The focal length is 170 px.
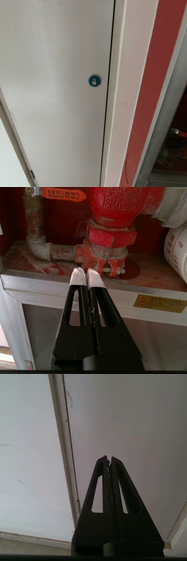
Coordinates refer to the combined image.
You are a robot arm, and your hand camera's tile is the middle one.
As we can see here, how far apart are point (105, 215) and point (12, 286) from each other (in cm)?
22.6

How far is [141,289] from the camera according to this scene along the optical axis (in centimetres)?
33.2

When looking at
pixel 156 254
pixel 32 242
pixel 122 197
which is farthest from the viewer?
pixel 156 254

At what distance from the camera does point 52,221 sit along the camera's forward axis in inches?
16.33

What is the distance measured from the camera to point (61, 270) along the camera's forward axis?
0.367 m

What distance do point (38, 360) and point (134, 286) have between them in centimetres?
42.2

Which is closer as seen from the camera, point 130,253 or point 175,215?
point 175,215

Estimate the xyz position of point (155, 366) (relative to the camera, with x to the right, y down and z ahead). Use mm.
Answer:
(172, 245, 503)

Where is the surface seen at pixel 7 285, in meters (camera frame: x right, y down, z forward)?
(-0.176, 0.010, 0.330)

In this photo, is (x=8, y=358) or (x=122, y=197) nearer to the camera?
(x=122, y=197)

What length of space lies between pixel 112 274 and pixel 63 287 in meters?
0.100

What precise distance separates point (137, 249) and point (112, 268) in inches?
5.90

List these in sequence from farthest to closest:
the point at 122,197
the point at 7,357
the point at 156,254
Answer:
the point at 7,357, the point at 156,254, the point at 122,197

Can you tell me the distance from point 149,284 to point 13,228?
1.155 feet

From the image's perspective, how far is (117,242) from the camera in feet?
1.030

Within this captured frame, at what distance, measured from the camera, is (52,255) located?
14.21 inches

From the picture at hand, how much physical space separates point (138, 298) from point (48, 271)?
19.1 cm

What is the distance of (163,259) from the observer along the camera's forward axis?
447 millimetres

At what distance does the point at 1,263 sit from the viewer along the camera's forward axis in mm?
311

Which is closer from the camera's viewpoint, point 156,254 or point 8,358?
point 156,254

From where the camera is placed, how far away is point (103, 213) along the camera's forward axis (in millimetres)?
282

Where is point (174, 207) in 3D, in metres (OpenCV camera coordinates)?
(0.124, -0.113, 0.282)

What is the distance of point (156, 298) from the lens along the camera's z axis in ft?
1.089
